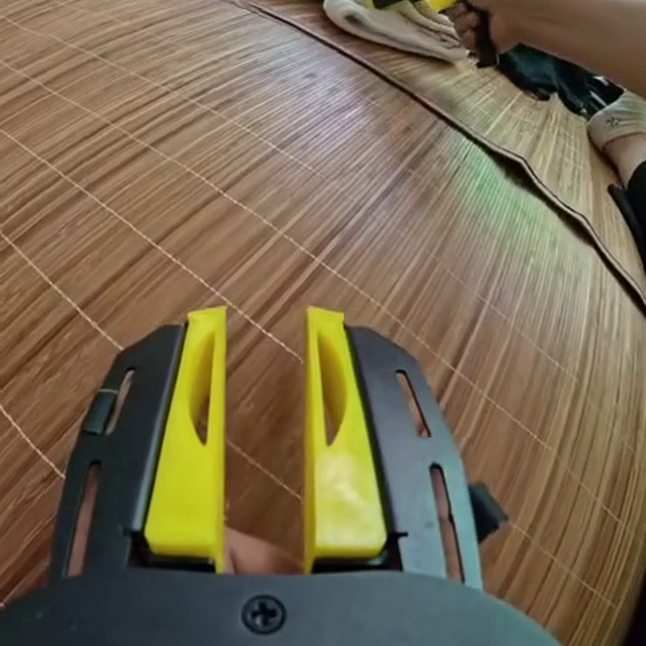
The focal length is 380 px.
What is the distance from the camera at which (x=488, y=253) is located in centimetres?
27.4

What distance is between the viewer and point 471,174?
31.2cm

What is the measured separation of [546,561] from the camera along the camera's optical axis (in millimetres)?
192

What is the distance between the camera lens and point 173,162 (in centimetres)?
21.7

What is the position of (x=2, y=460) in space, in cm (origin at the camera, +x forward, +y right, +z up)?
(12.1, -14.0, -6.3)

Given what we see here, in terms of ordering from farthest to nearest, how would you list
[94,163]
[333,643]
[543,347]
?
[543,347], [94,163], [333,643]

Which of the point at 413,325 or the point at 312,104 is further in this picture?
the point at 312,104

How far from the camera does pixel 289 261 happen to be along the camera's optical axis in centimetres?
21.4

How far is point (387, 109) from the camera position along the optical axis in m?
0.32

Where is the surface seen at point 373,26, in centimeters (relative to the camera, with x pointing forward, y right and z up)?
(35.5, 7.1, 33.7)

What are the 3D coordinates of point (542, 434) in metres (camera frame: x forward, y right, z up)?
(0.225, 0.147, -0.072)

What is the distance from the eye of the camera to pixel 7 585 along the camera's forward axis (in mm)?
100

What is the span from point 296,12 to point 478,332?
41.4 centimetres

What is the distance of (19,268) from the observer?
0.516 ft

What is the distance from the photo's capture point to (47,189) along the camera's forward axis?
0.593 ft

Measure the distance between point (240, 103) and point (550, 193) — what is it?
0.31 metres

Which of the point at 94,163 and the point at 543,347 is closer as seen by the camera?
the point at 94,163

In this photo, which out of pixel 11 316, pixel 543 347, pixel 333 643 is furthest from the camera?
pixel 543 347

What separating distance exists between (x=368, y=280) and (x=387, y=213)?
6.0 cm

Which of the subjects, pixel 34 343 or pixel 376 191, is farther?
pixel 376 191

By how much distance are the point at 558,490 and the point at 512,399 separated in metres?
0.07

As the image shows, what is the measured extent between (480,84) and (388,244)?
362mm

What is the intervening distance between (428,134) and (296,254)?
0.658 feet
